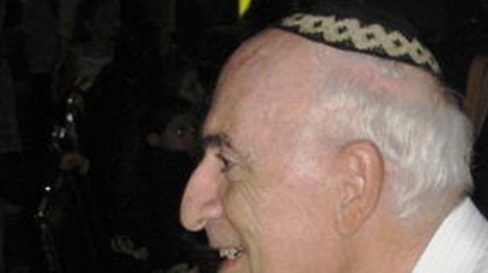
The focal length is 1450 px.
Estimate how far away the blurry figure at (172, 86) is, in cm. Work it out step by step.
Endpoints: (142, 83), (209, 84)
Actual span ≈ 25.5 cm
Span in the image = √((209 − 142)² + (84 − 83)²) = 67 px
Distance from the camera = focal length × actual span ÷ span in the image = 1450 × 25.5 ÷ 67 = 551.9 cm
